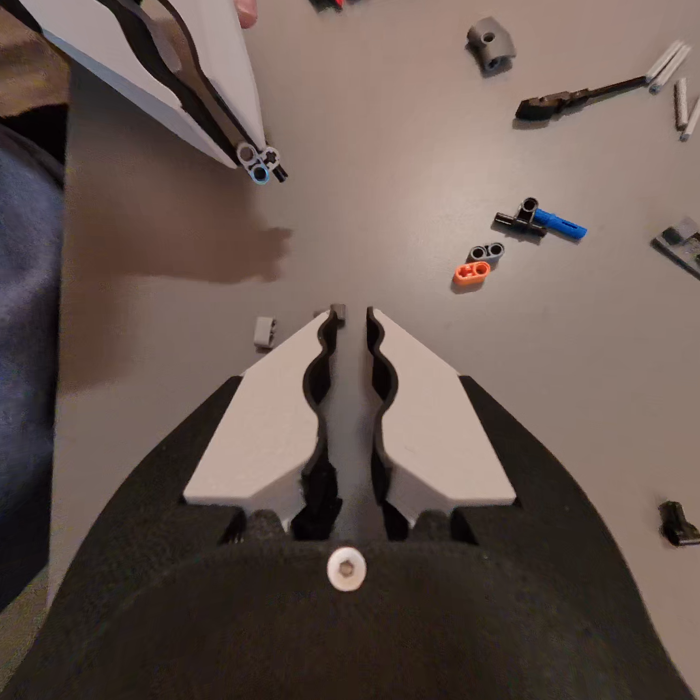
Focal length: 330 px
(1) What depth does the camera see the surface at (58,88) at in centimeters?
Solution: 123.1 cm
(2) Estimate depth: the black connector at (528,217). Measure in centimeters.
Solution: 15.0 cm
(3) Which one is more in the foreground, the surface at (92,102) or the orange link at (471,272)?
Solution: the orange link at (471,272)
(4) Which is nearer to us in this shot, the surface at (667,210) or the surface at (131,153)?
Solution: the surface at (667,210)
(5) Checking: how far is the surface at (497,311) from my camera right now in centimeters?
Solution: 15.2 cm
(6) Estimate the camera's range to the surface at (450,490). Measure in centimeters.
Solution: 6.5 cm
